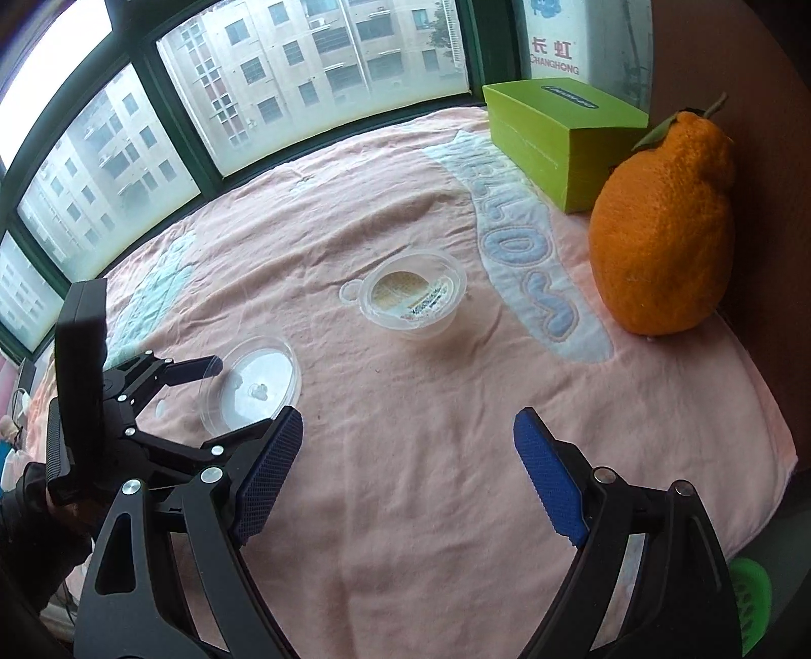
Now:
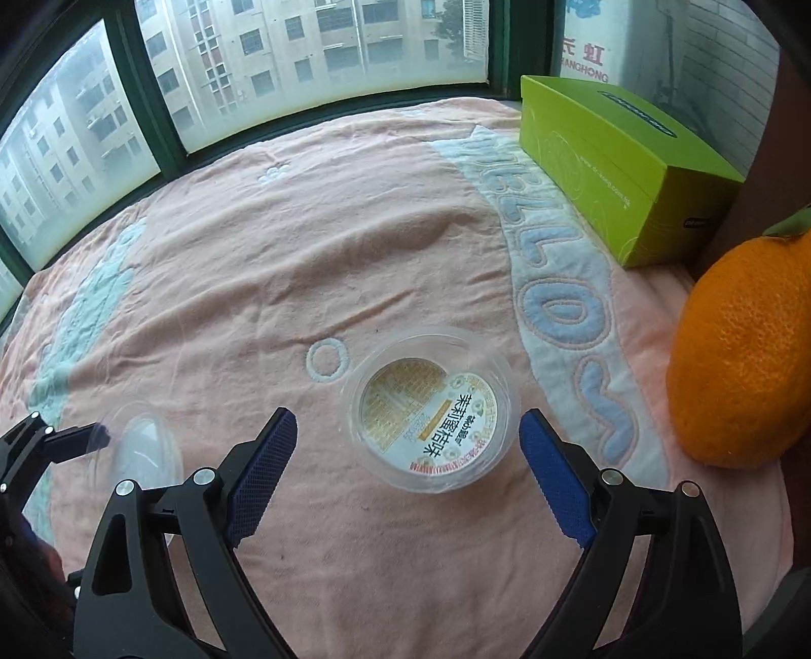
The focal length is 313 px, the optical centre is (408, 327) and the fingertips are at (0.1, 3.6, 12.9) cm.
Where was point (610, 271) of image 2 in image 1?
[549, 214]
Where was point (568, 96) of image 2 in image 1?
[512, 97]
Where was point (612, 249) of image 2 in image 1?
[557, 202]
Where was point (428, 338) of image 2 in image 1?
[413, 258]
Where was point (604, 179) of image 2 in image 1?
[541, 152]
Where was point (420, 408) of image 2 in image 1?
[409, 296]
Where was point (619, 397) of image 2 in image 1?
[559, 293]
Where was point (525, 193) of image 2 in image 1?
[492, 176]
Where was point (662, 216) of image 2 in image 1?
[581, 167]
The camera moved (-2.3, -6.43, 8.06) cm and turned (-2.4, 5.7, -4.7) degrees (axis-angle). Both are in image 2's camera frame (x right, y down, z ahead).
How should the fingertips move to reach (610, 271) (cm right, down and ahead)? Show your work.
In image 1: (549, 214)
Lens distortion: too large to triangulate
Depth ≈ 17.6 cm
Right of the camera ≈ 13.6 cm
Down from the camera ≈ -3.8 cm
Offset = (right, down, depth) − fingertips = (13.6, -3.8, 17.6) − (0.1, 3.6, 12.9) = (13.5, -7.4, 4.7) cm
Between the fingers? no
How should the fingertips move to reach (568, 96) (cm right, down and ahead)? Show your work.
In image 1: (512, 97)
Lens distortion: too large to triangulate
Depth ≈ 17.9 cm
Right of the camera ≈ 13.2 cm
Down from the camera ≈ -19.0 cm
Offset = (right, down, depth) − fingertips = (13.2, -19.0, 17.9) − (0.1, 3.6, 12.9) = (13.1, -22.6, 5.0) cm
Between the fingers? no
